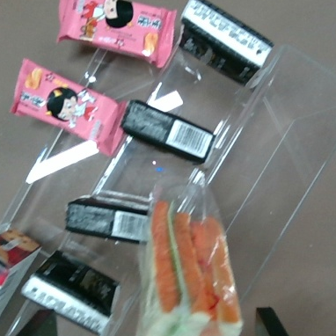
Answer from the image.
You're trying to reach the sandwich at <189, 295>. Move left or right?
I'm going with right.

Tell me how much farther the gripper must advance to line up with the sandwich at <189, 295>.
Something like 1.5cm.

